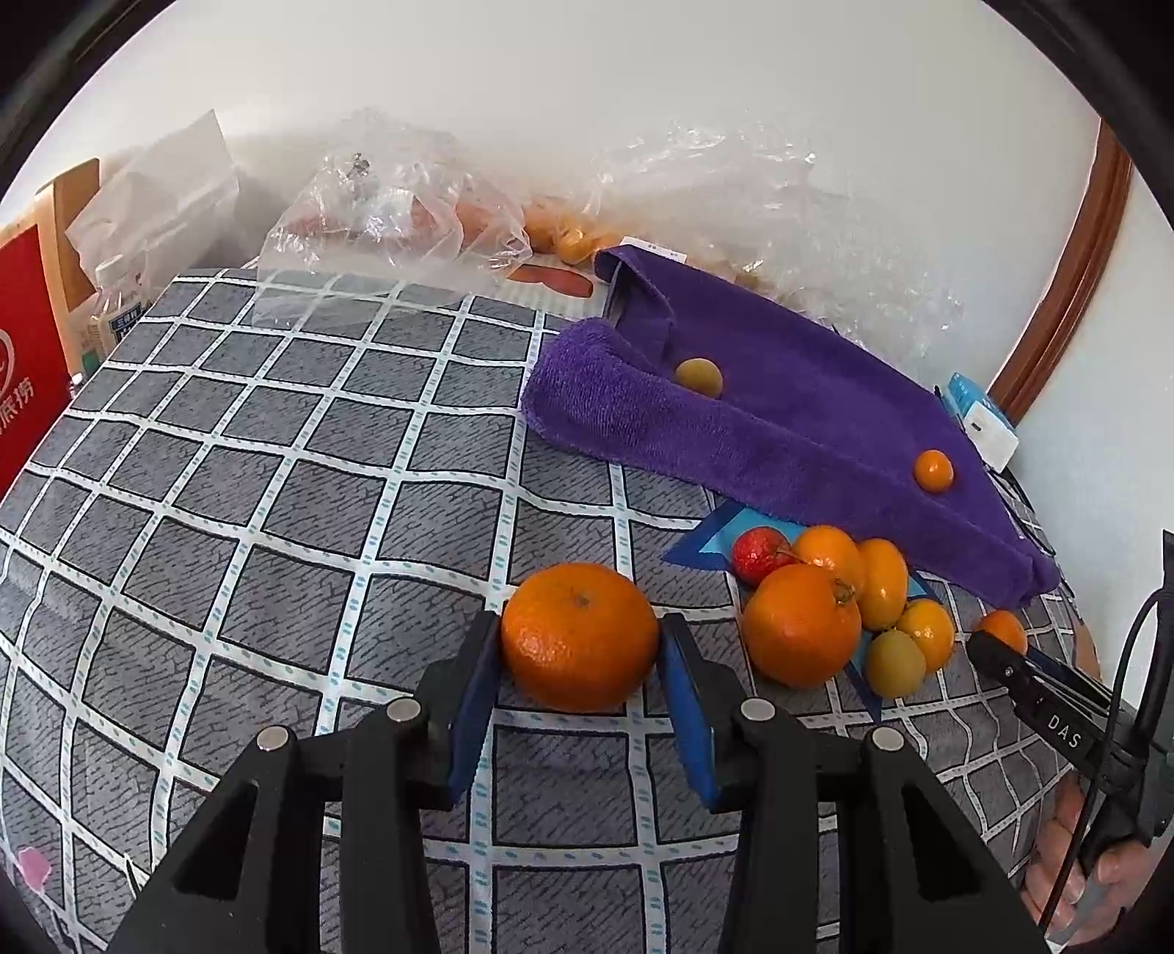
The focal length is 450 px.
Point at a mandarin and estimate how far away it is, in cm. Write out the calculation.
Pixel: (580, 635)
Endpoints: (501, 637), (657, 637)
Size in the image = 657 − 501 = 156 px
Physical size ≈ 3.8 cm
Distance = focal length × physical size ÷ size in the image = 450 × 3.8 ÷ 156 = 11.0 cm
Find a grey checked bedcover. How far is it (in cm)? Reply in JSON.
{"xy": [294, 514], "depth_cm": 12.8}
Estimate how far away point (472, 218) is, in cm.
24.7
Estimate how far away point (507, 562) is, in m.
0.14
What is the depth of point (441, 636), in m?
0.12
